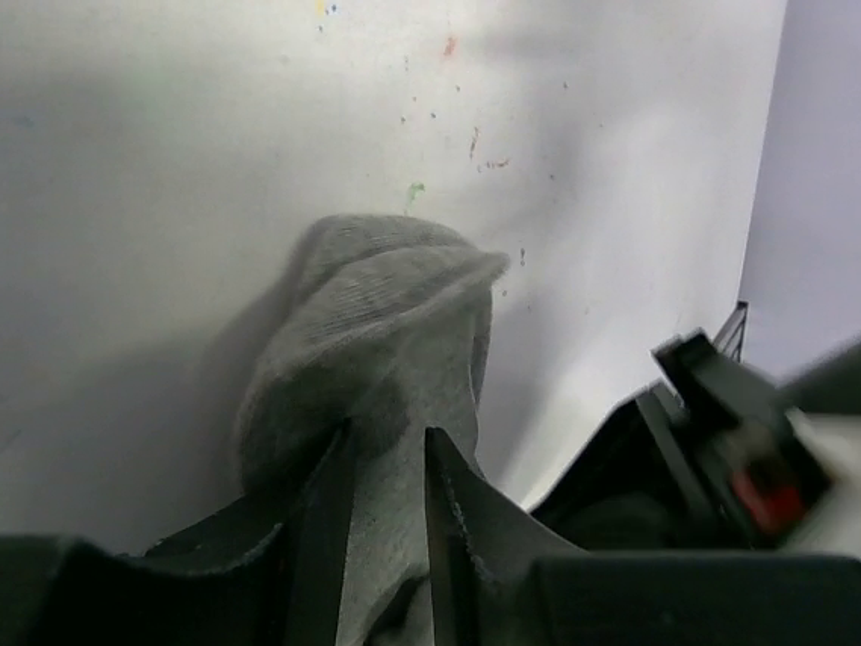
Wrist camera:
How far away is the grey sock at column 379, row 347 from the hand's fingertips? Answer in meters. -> approximately 0.028 m
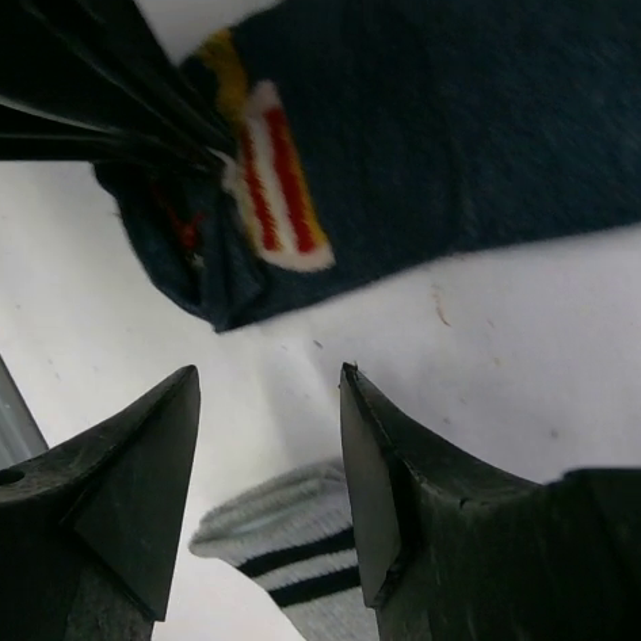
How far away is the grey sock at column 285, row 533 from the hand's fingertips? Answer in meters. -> approximately 0.067 m
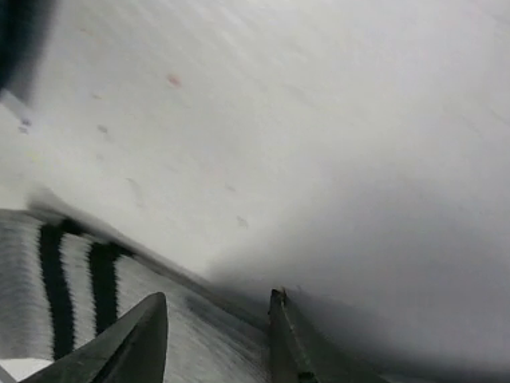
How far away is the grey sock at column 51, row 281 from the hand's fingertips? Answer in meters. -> approximately 0.069 m
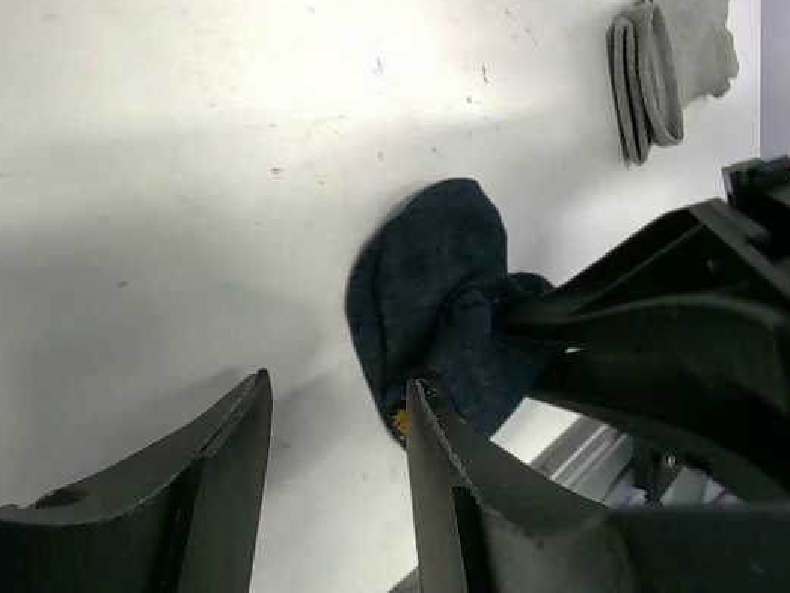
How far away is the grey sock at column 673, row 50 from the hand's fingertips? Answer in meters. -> approximately 0.323 m
